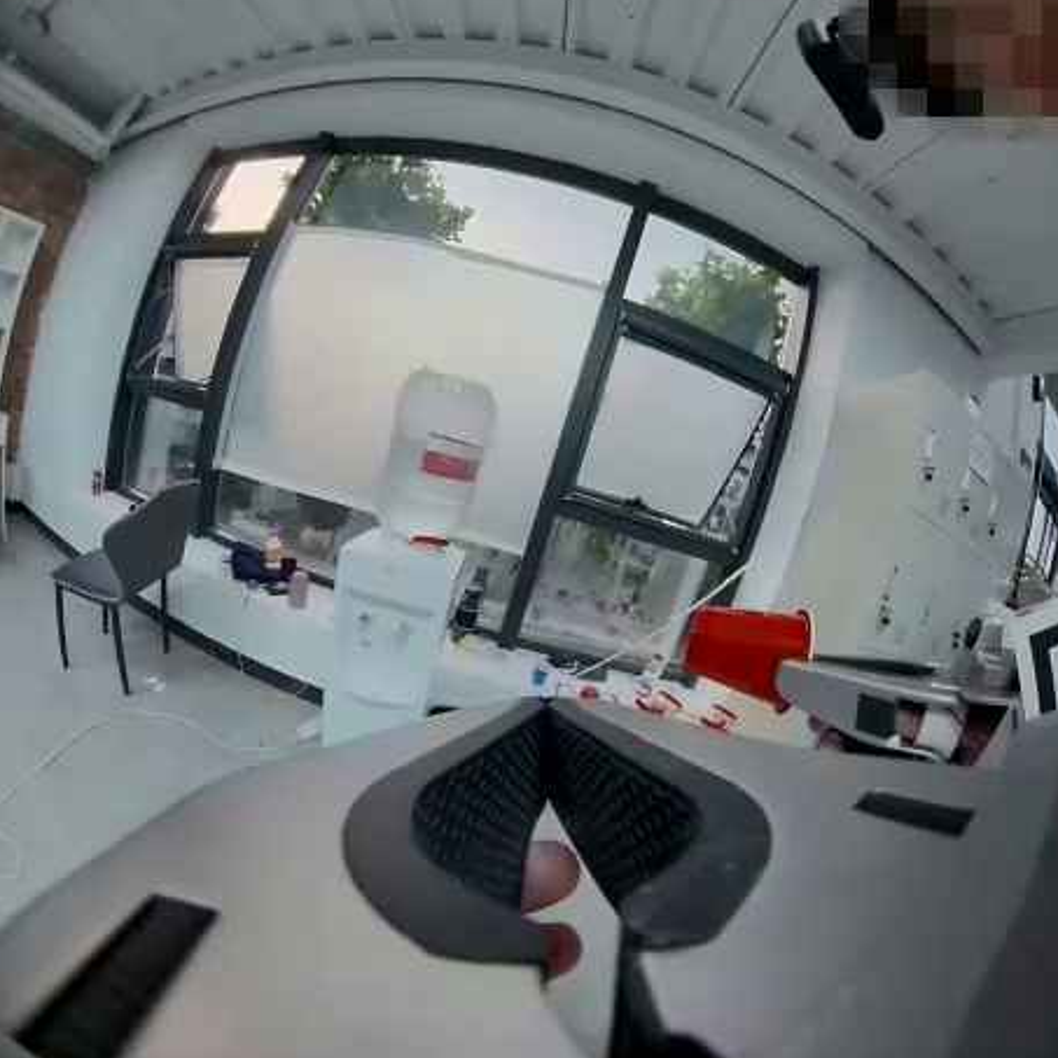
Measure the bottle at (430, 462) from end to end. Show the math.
True span ≈ 41.7 cm
Endpoints: (408, 538), (456, 379)
Apparent span = √((456 - 408)² + (538 - 379)²) = 166 px
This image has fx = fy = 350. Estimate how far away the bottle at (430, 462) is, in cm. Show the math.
Depth = focal length × true span / apparent span = 350 × 41.7 / 166 = 87.9 cm
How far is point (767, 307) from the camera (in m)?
1.43
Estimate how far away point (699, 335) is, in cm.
134.6
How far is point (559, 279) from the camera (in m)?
1.35
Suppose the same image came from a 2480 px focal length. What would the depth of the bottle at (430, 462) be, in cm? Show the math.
Depth = focal length × true span / apparent span = 2480 × 41.7 / 166 = 623.0 cm
